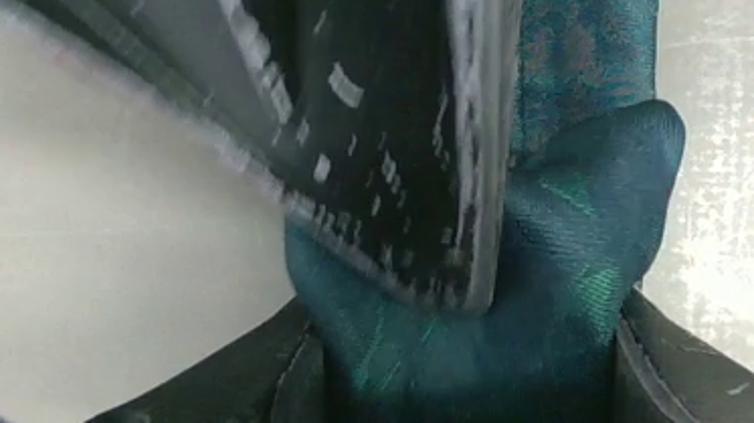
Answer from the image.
(1) my fingertips and the teal cloth near (449,405): how far apart?
Solution: Around 4 cm.
